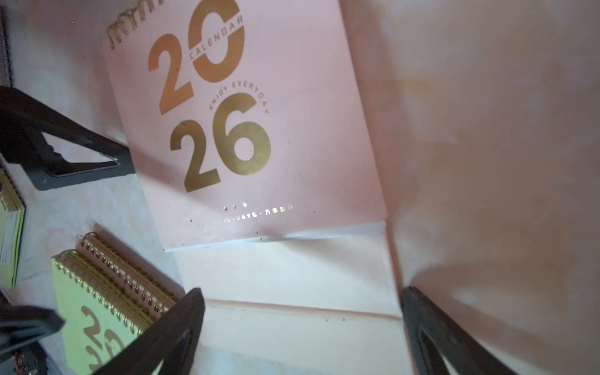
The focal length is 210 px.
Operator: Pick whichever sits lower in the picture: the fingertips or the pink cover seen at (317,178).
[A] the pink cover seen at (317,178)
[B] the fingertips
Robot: B
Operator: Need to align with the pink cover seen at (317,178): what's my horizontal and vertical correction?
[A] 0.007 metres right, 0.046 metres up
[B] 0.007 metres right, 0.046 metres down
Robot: A
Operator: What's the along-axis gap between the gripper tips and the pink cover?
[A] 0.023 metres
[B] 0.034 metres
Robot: A
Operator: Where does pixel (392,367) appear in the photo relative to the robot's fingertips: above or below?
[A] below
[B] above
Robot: A
